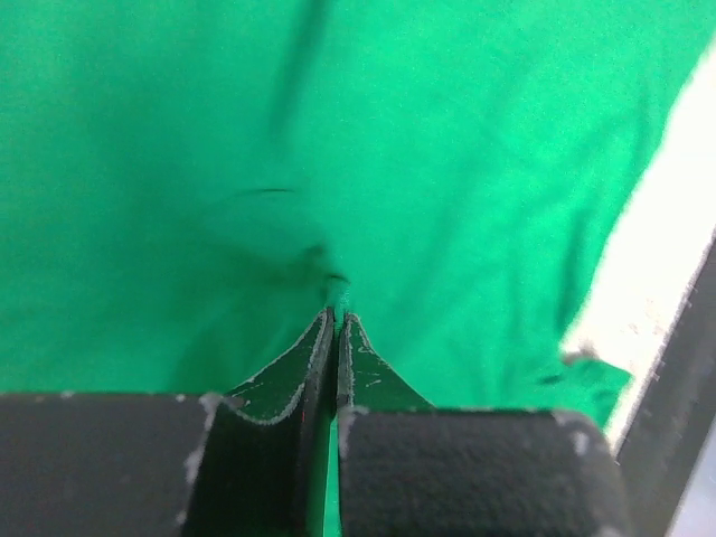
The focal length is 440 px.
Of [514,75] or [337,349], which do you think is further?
[514,75]

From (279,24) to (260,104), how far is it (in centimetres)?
3.2

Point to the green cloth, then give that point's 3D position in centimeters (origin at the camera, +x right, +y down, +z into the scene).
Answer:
[392, 147], at (1.6, -5.7, 20.1)

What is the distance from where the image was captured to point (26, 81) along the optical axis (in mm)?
137

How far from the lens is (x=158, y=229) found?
0.161m

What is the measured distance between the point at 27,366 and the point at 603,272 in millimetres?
313

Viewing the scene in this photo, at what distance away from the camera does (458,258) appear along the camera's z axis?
0.229m

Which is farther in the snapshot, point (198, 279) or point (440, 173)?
point (440, 173)

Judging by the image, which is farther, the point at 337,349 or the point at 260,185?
the point at 260,185

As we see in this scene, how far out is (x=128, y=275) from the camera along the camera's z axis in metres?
0.159

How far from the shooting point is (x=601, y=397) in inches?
11.79

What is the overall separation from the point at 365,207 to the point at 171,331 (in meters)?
0.097

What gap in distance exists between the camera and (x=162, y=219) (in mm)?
162

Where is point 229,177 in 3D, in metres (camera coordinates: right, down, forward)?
(-0.049, -0.037, 0.170)

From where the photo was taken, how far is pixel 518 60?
0.227 meters

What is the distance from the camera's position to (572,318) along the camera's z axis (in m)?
0.270

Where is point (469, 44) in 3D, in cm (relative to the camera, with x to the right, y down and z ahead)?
(5.5, -11.1, 21.1)

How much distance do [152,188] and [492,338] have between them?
189mm
